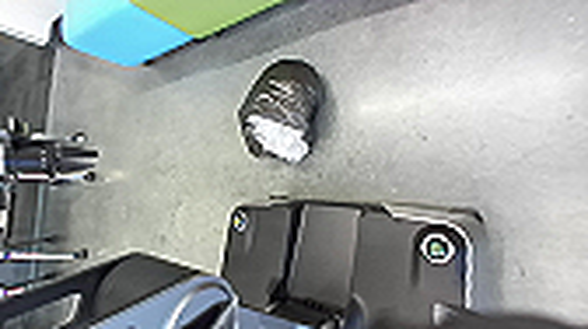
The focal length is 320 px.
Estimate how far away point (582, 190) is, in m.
0.731
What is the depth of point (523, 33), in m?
0.835
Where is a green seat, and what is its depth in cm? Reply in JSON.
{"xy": [201, 19], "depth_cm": 128.9}
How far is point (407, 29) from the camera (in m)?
0.999
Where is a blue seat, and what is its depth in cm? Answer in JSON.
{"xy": [110, 29], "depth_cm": 136.4}
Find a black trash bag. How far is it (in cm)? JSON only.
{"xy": [285, 99], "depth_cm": 99.3}
